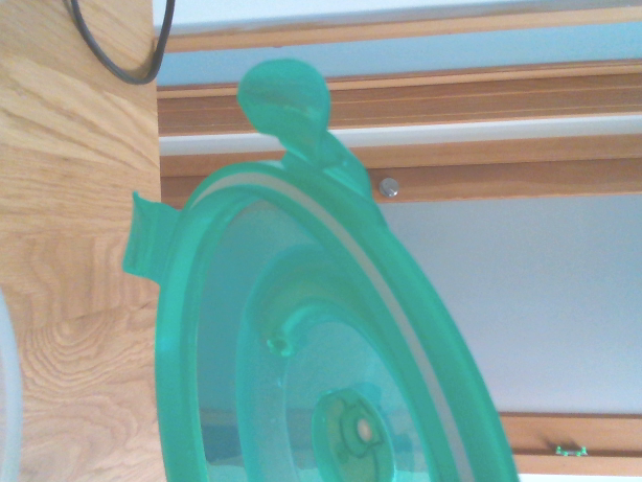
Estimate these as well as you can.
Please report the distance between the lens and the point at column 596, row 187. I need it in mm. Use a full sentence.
The range from the camera to the point at column 596, row 187 is 2195 millimetres.
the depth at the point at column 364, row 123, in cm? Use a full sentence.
In this image, the depth of the point at column 364, row 123 is roughly 203.0 centimetres.
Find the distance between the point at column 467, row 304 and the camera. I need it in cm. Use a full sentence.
The distance between the lens and the point at column 467, row 304 is 242.8 centimetres.
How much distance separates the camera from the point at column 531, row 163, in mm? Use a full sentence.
From the viewpoint of this photo, the point at column 531, row 163 is 2256 millimetres away.
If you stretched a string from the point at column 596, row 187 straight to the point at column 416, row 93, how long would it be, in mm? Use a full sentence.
The 3D distance between the point at column 596, row 187 and the point at column 416, row 93 comes to 738 millimetres.
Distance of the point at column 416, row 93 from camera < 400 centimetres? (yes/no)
Yes.
